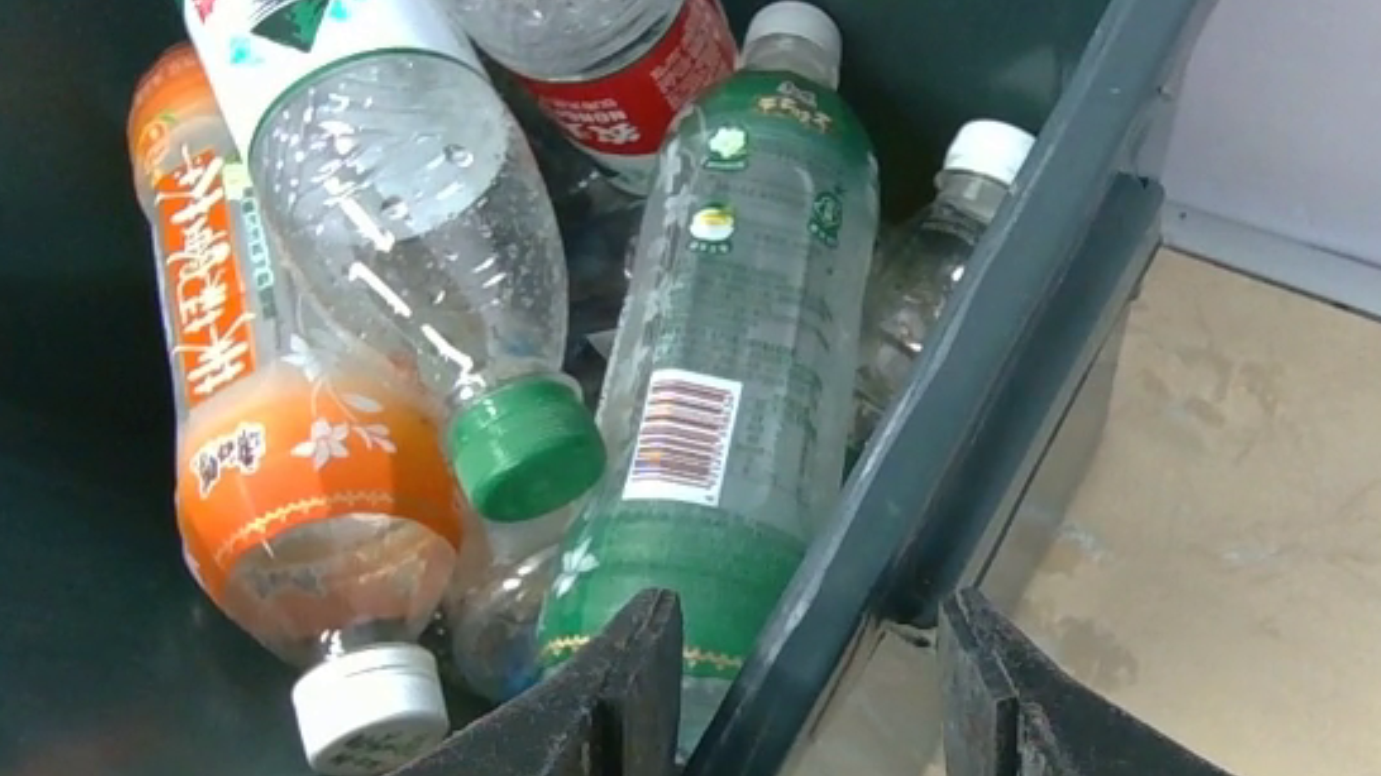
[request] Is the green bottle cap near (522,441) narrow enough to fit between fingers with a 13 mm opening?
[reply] No
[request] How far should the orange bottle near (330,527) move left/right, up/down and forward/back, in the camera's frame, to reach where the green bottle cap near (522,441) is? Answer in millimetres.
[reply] 46 mm right, 18 mm up, 14 mm back
